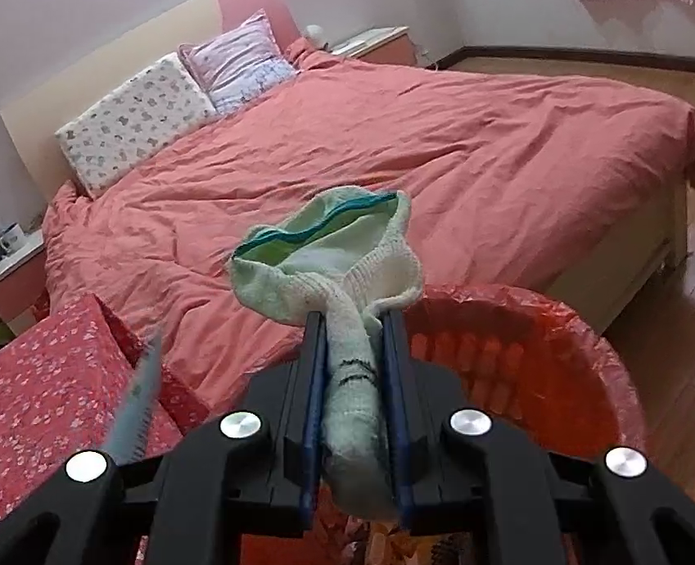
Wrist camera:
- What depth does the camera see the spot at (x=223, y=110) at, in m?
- Around 2.009 m
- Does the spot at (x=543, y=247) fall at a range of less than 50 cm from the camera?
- No
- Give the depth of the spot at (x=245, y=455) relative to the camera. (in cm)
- Around 8.0 cm
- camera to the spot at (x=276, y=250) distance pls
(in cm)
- Around 15.5 cm
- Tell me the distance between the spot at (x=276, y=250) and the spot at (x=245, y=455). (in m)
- Around 0.085 m
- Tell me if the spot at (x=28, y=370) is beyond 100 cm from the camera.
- No
